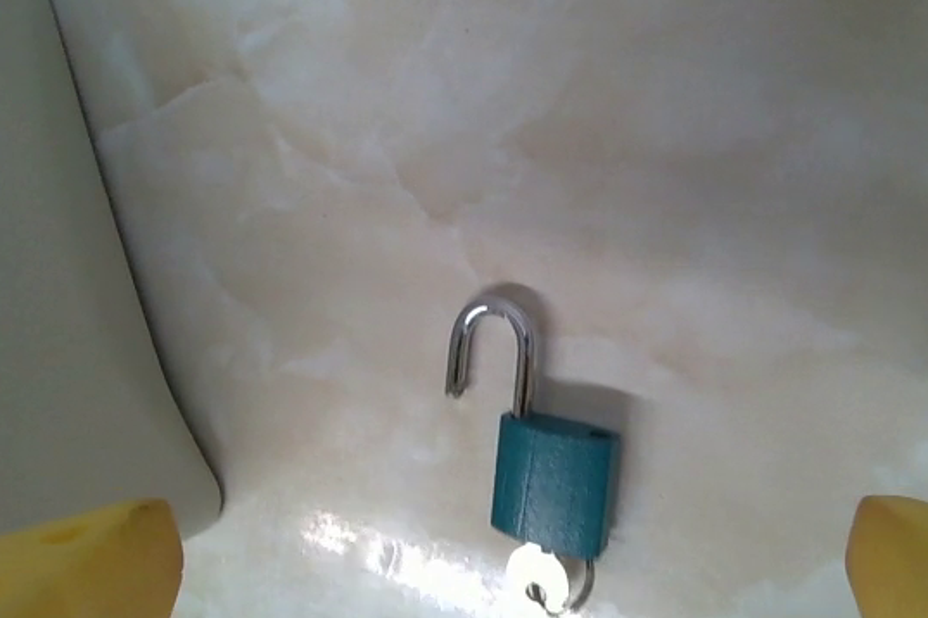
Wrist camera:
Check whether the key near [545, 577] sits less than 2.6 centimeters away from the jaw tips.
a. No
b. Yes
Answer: a
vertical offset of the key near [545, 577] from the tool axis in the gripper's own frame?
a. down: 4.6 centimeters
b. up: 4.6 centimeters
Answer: a
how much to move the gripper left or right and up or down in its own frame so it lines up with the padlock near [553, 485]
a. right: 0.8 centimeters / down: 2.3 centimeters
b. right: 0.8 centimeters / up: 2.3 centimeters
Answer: a
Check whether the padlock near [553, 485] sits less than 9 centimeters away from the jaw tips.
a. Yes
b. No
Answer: a
